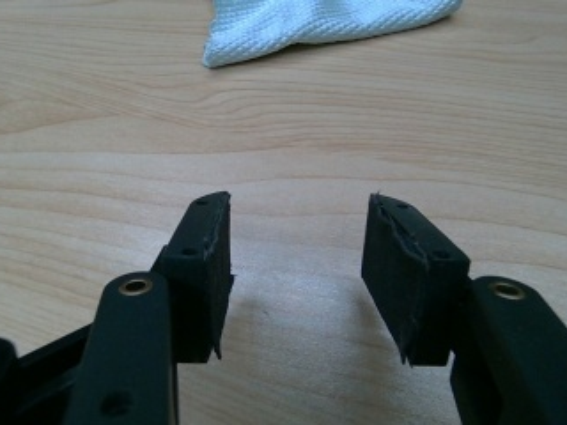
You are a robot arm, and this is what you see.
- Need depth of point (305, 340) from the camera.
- About 10.9 cm.
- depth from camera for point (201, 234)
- About 7.7 cm.
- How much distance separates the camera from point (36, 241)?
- About 13.1 cm.
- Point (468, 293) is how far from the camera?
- About 6.9 cm.
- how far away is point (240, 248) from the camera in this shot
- About 12.7 cm.
